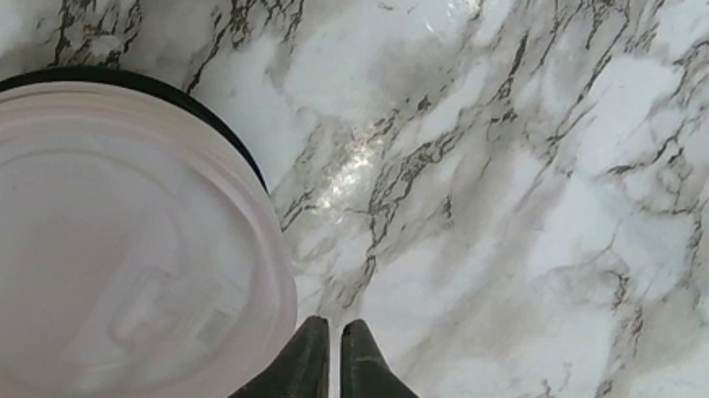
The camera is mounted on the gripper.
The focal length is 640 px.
Question: What is the current distance between the fingertips and the round white plastic lid at pixel (73, 265)?
Answer: roughly 3.0 in

